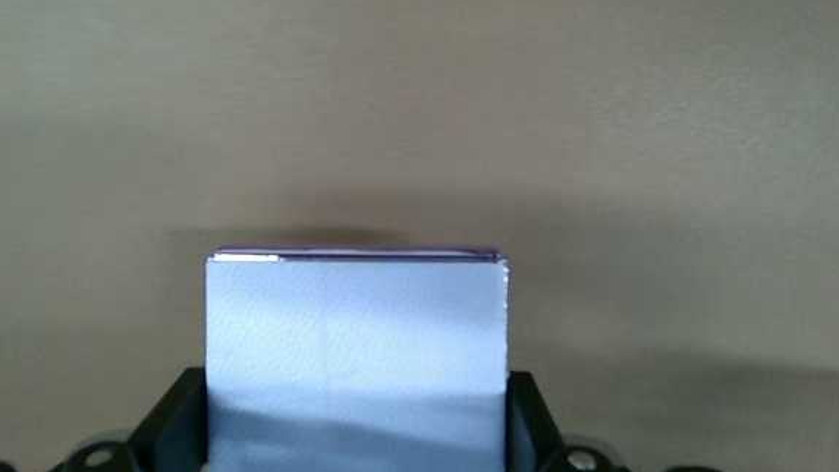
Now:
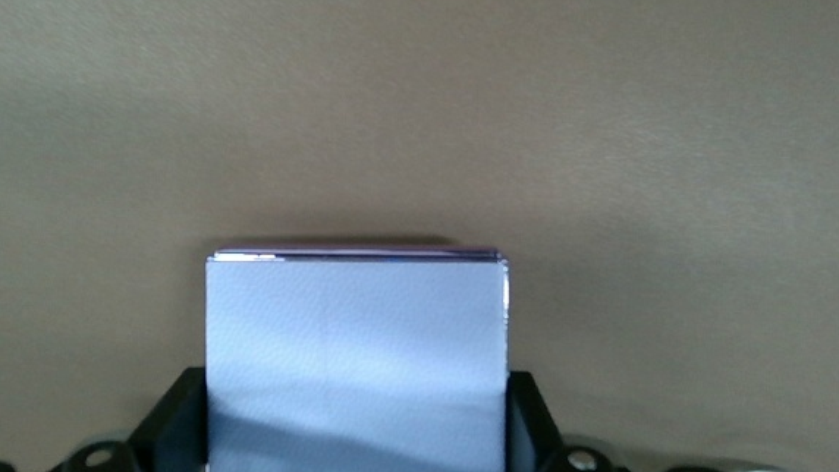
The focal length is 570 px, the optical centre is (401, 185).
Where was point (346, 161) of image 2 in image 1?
[580, 144]
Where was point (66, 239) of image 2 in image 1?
[361, 227]
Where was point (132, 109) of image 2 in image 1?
[407, 116]
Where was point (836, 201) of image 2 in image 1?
out of view
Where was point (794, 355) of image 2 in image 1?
out of view
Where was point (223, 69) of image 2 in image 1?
[478, 77]
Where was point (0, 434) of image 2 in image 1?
hidden
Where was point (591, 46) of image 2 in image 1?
[772, 30]
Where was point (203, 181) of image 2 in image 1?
[467, 170]
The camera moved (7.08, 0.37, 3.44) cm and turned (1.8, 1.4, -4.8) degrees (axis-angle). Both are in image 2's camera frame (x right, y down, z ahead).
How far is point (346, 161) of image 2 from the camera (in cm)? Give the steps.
Same point in image 1: (580, 144)
Lens distortion: small
Corrected for the turn = (580, 144) rotated by (-1.8, -1.4, 4.8) degrees = (567, 177)
Parallax in x = 567 - 346 = 221 px
Pixels from centre = 567 - 401 = 166 px
Depth = (focal length · move right - pixels from centre · move ahead) / parallax = (570 · 7.08 - 166 · 3.44) / 221 = (4035.6 - 571.04) / 221 = 3464.56 / 221 = 15.7 cm
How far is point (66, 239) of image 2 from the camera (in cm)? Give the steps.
Same point in image 1: (361, 227)
Lens distortion: small
Corrected for the turn = (361, 227) rotated by (-1.8, -1.4, 4.8) degrees = (343, 241)
Parallax in x = 343 - 66 = 277 px
Pixels from centre = 343 - 401 = -58 px
Depth = (focal length · move right - pixels from centre · move ahead) / parallax = (570 · 7.08 - (-58) · 3.44) / 277 = (4035.6 - (-199.52)) / 277 = 4235.12 / 277 = 15.3 cm
